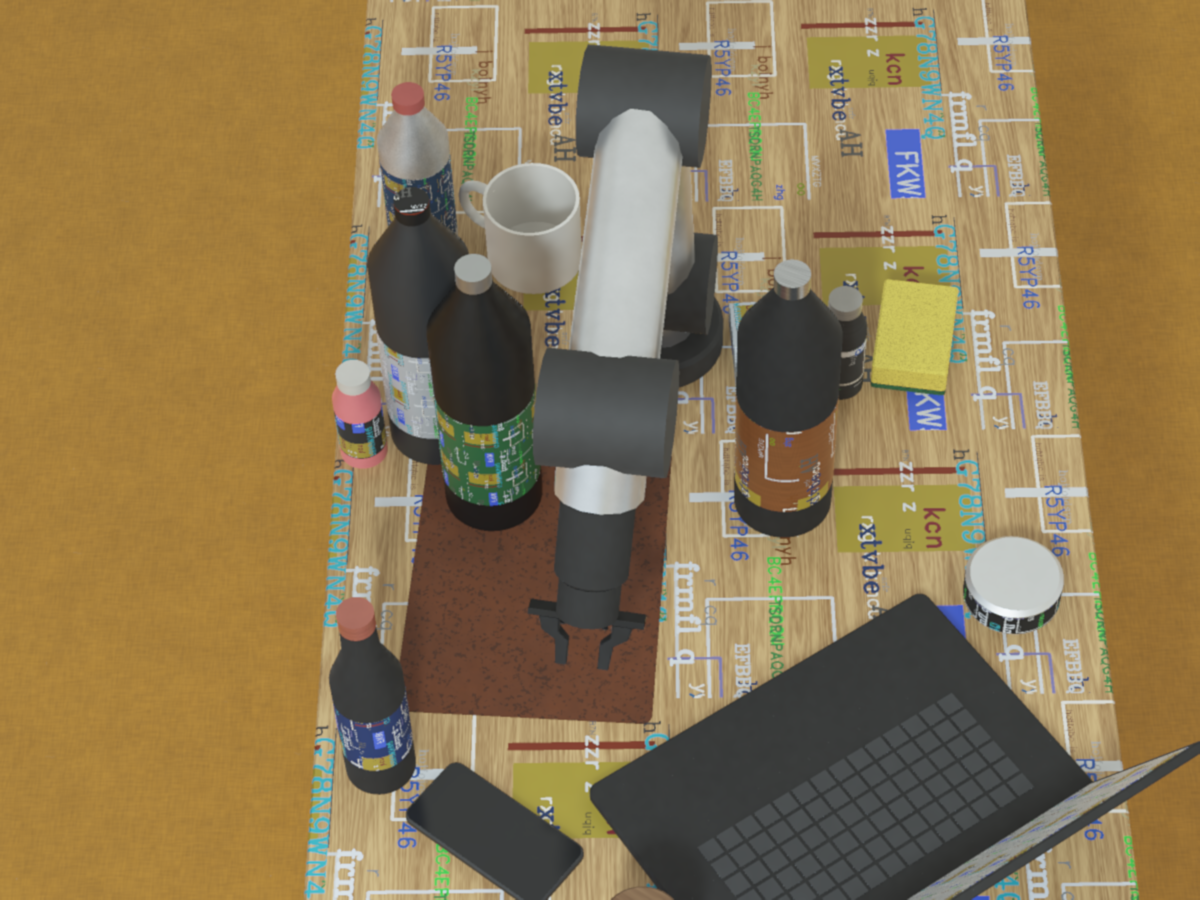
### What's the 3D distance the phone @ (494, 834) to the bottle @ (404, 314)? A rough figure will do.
Roughly 45 centimetres in a straight line.

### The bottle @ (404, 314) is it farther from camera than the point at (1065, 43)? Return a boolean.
false

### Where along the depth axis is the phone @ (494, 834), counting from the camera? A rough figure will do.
234 centimetres from the camera.

